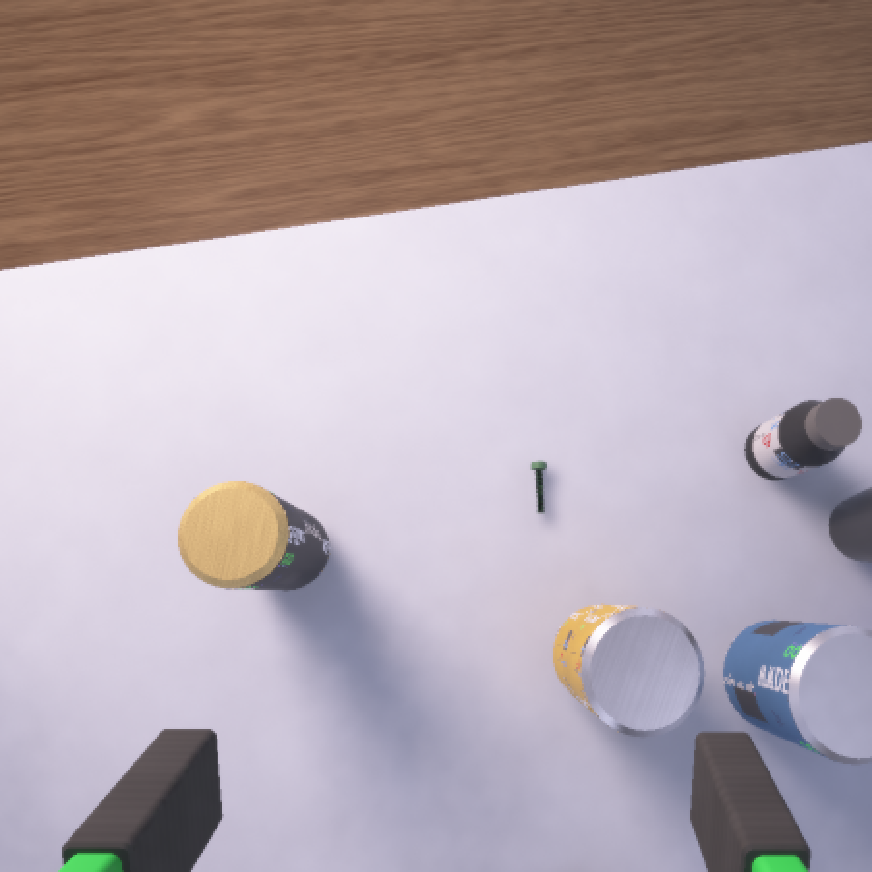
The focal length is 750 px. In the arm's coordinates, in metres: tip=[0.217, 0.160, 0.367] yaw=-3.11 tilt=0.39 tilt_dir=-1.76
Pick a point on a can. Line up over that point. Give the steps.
Can: pixel (631, 668)
Going straight down, the gripper lands at: (454, 641)
Gap right in the image ≈ 0.091 m
Gap up in the image ≈ -0.007 m
Image right, in the arm's axes = (cos(yaw), sin(yaw)) = (cos(-3.11), sin(-3.11)) = (-1.000, -0.032)
Image up, in the arm's axes = (-sin(yaw), cos(yaw)) = (0.032, -1.000)
Move = gap right · image right + gap up · image up = 0.091 · (-1.000, -0.032) + (-0.007) · (0.032, -1.000) = (-0.091, 0.004) m
Goal = tip + move = (0.217, 0.160) + (-0.091, 0.004) = (0.126, 0.164) m
Length of the move = √((-0.091)² + 0.004²) = 0.091 m
Lined up before the move (within 0.02 m)? 0.091 ≥ 0.02, so no
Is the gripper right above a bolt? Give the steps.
Bolt: pixel (540, 484)
Going straight down, the gripper lands at: (454, 641)
Gap right in the image ≈ 0.056 m
Gap up in the image ≈ 0.105 m
Image right, in the arm's axes = (cos(yaw), sin(yaw)) = (cos(-3.11), sin(-3.11)) = (-1.000, -0.032)
Image up, in the arm's axes = (-sin(yaw), cos(yaw)) = (0.032, -1.000)
Move = gap right · image right + gap up · image up = 0.056 · (-1.000, -0.032) + 0.105 · (0.032, -1.000) = (-0.053, -0.107) m
Goal = tip + move = (0.217, 0.160) + (-0.053, -0.107) = (0.164, 0.053) m
Length of the move = √((-0.053)² + (-0.107)²) = 0.119 m
Lined up (within 0.02 m)? 0.119 ≥ 0.02, so no
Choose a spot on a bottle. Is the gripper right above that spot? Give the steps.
Bottle: pixel (803, 437)
Going straight down, the gripper lands at: (454, 641)
Gap right in the image ≈ 0.213 m
Gap up in the image ≈ 0.127 m
Image right, in the arm's axes = (cos(yaw), sin(yaw)) = (cos(-3.11), sin(-3.11)) = (-1.000, -0.032)
Image up, in the arm's axes = (-sin(yaw), cos(yaw)) = (0.032, -1.000)
Move = gap right · image right + gap up · image up = 0.213 · (-1.000, -0.032) + 0.127 · (0.032, -1.000) = (-0.209, -0.134) m
Goal = tip + move = (0.217, 0.160) + (-0.209, -0.134) = (0.008, 0.026) m
Length of the move = √((-0.209)² + (-0.134)²) = 0.248 m
Lined up (within 0.02 m)? 0.248 ≥ 0.02, so no
